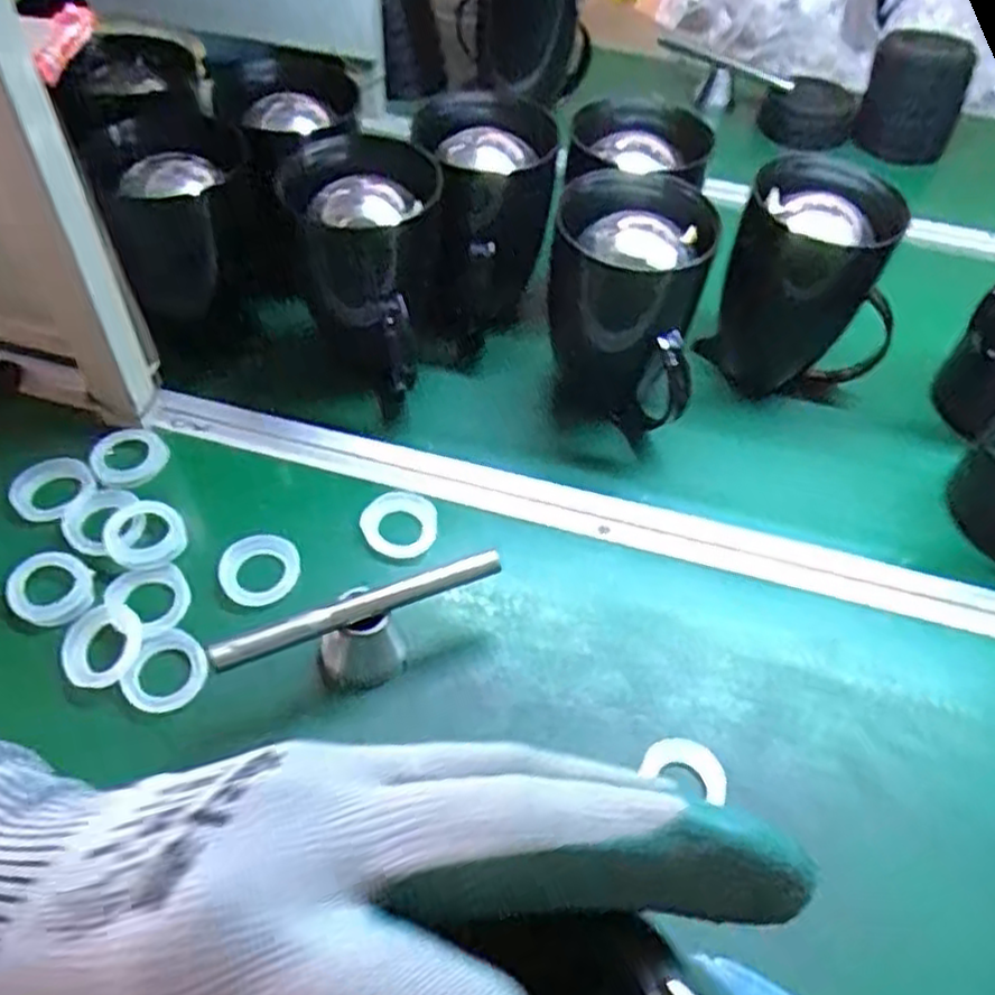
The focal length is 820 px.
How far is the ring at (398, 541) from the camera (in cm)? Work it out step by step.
Endpoints: (358, 526), (438, 526)
True size ≈ 6.3 cm
Size in pixels = 438 - 358 = 80 px
Depth = focal length * true size / size in pixels = 820 * 6.3 / 80 = 64.6 cm
